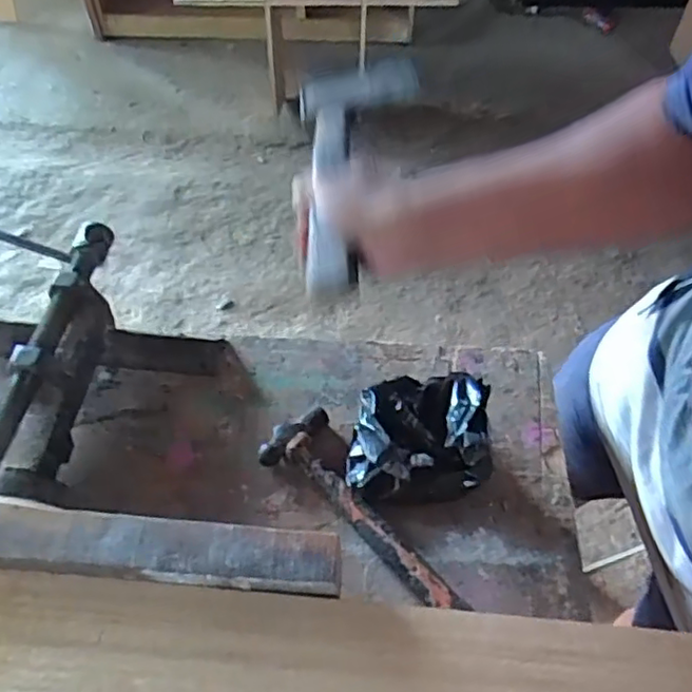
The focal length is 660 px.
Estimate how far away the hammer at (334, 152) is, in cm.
62.3
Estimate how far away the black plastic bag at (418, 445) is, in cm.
58.6
